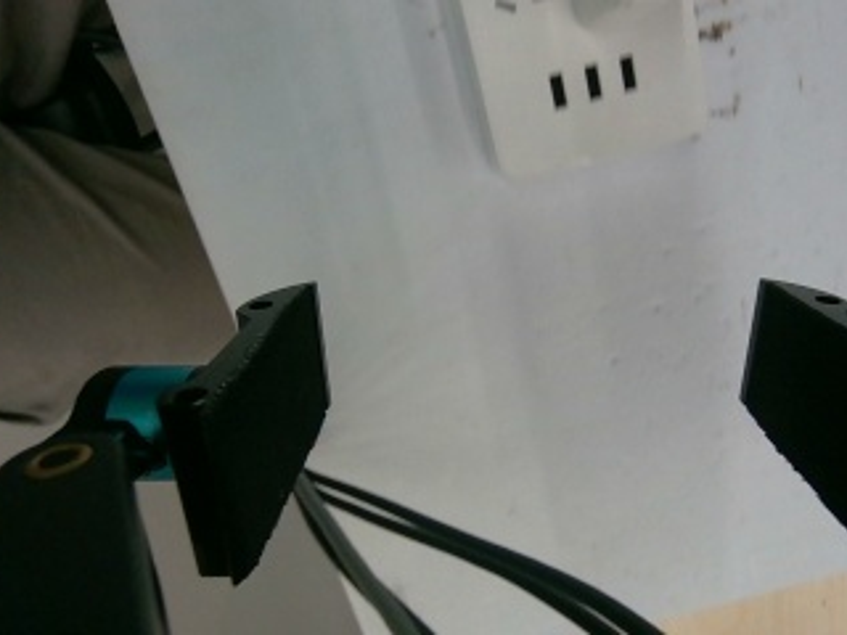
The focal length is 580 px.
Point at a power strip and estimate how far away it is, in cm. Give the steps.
Pixel: (586, 62)
Edges: (481, 90), (696, 63)
Size in the image = √((696 - 481)² + (90 - 63)²) = 217 px
Physical size ≈ 8.4 cm
Depth = focal length × physical size / size in the image = 580 × 8.4 / 217 = 22.5 cm
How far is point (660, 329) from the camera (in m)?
0.283
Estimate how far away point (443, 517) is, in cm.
30.5
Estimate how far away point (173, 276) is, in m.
0.373
